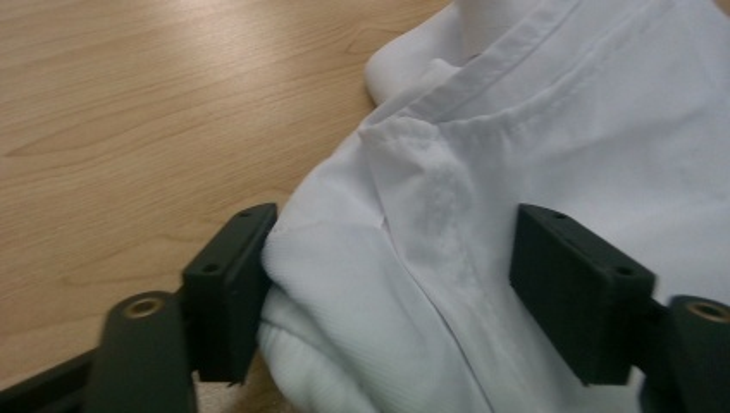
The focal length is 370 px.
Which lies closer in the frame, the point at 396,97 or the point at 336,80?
the point at 396,97

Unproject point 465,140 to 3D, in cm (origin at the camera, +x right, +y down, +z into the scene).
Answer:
(2.9, -1.9, 10.6)

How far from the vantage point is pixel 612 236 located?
0.10 metres

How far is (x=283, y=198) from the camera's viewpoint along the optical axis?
0.394 feet

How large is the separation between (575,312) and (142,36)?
0.19 metres

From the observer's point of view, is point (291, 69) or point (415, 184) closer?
point (415, 184)

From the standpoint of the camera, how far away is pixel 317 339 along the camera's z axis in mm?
78

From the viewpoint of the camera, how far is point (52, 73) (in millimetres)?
144

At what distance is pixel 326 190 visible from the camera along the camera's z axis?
0.10 m

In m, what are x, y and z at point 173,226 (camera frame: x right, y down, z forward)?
(-0.058, 0.006, 0.113)

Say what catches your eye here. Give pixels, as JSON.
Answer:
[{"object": "garment", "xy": [448, 258]}]

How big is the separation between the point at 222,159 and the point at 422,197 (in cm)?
7.3

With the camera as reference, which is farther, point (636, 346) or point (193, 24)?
point (193, 24)

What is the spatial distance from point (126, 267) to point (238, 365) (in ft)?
0.19

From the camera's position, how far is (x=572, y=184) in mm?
110

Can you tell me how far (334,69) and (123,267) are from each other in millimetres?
105

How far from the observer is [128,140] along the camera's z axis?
12.9 cm

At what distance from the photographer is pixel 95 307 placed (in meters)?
0.10
